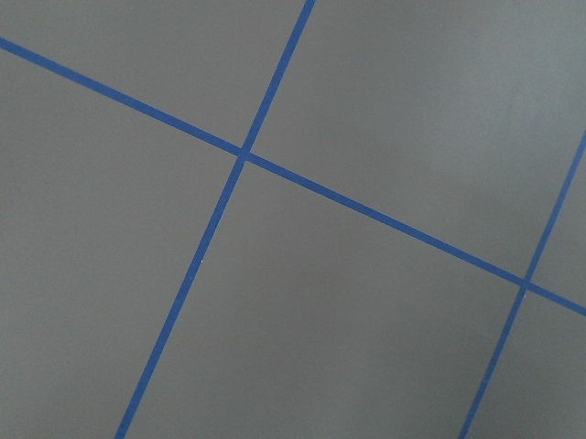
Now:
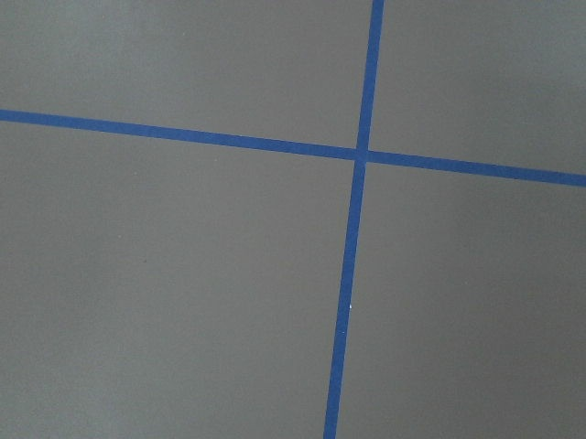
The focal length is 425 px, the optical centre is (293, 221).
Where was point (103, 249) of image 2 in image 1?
[9, 163]
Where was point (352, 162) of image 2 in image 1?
[235, 157]
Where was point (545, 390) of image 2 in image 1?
[318, 351]
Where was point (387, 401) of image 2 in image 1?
[209, 335]
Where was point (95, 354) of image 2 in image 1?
out of view
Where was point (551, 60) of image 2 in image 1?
[394, 131]
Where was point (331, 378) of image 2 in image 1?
[173, 310]
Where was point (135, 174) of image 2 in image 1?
[56, 110]
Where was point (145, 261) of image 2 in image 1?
[45, 183]
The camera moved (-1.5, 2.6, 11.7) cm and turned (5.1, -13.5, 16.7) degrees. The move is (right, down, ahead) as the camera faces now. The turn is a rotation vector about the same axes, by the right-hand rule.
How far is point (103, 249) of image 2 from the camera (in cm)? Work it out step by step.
Same point in image 1: (9, 163)
Lens distortion: small
Without the rotation = (9, 163) rotated by (-5.1, 13.5, -16.7) degrees = (136, 266)
Disparity in x = 136 − 103 = 33 px
Pixels from centre = 136 − 293 = -157 px
Depth = (focal length × move right − pixels from centre × move ahead) ÷ disparity = (425 × (-1.5) − (-157) × 11.7) ÷ 33 = (-637.5 − (-1836.9)) ÷ 33 = 1199.4 ÷ 33 = 36.3 cm
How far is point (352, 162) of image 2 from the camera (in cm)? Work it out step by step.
Same point in image 1: (235, 157)
Lens distortion: small
Without the rotation = (235, 157) rotated by (-5.1, 13.5, -16.7) degrees = (324, 200)
Disparity in y = 200 − 162 = 38 px
Pixels from centre = 200 − 221 = -21 px
Depth = (focal length × move down − pixels from centre × move ahead) ÷ disparity = (425 × 2.6 − (-21) × 11.7) ÷ 38 = (1105 − (-245.7)) ÷ 38 = 1350.7 ÷ 38 = 35.5 cm
